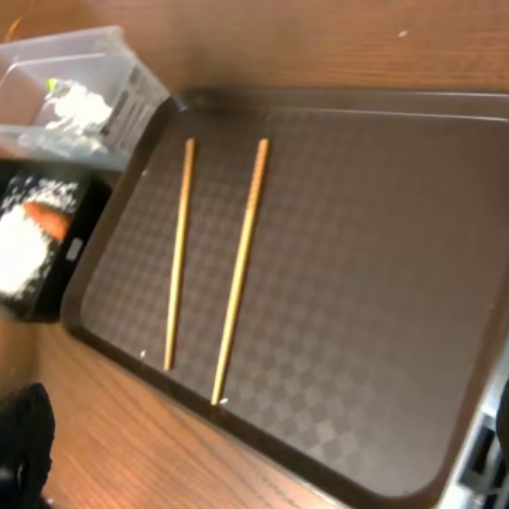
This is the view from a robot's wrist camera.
fingertip approach distance the chopstick at column 263, row 142 ... 36.5 cm.
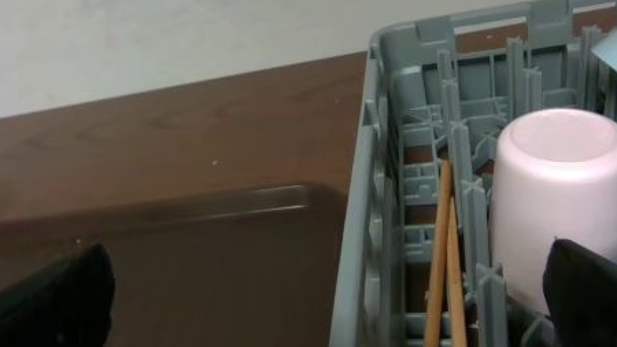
fingertip approach distance the pink cup at column 564, row 180 ... 8.9 cm.
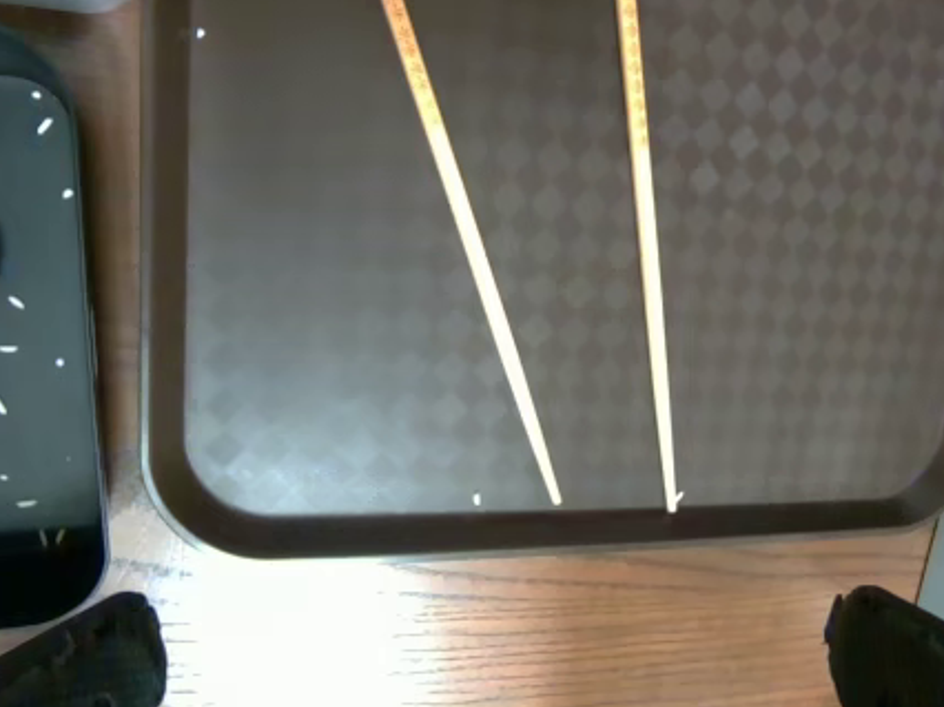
fingertip approach distance the brown tray at column 856, row 91 ... 28.0 cm.
